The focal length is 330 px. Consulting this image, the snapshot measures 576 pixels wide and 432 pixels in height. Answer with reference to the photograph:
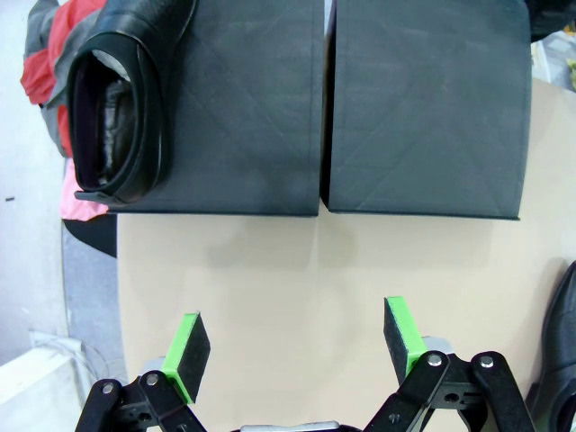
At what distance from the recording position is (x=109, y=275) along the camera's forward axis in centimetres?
127.5

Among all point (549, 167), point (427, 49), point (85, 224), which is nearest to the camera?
point (427, 49)

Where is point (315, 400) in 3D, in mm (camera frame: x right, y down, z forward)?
(31, 226, 367)

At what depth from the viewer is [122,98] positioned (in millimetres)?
245

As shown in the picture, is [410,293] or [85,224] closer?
[410,293]

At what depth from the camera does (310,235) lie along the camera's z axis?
1.182 ft

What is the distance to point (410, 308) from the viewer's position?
361mm

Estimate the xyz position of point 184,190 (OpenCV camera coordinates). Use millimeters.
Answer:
(-99, -29, 294)

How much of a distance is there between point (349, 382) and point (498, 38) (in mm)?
423

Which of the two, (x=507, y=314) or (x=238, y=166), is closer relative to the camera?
(x=238, y=166)

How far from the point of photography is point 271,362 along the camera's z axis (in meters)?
0.366

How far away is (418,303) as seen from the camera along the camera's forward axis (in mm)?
361

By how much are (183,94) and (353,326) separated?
1.005ft

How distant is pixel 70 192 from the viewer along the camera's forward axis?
818 millimetres

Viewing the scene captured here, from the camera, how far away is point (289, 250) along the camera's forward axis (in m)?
0.361

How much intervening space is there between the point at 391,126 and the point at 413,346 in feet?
0.730

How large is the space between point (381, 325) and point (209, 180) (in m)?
0.252

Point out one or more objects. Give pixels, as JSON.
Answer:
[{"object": "placed shoe", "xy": [126, 98]}]
